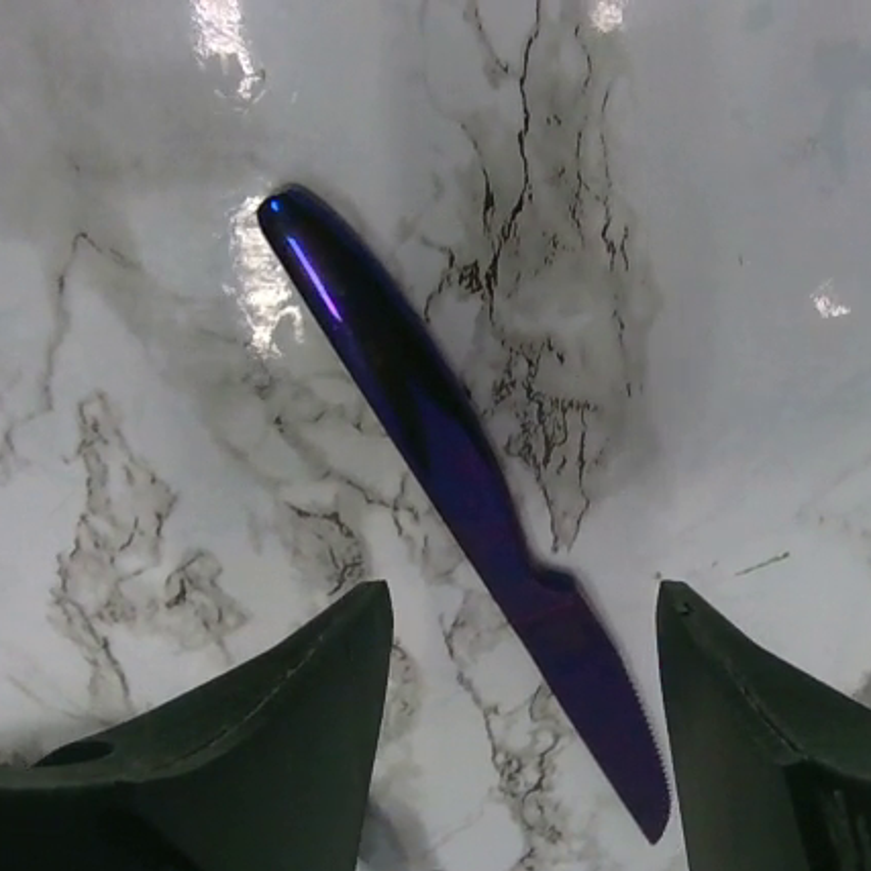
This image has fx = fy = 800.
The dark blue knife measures 1.5 centimeters across.
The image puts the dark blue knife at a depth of 16.3 centimeters.
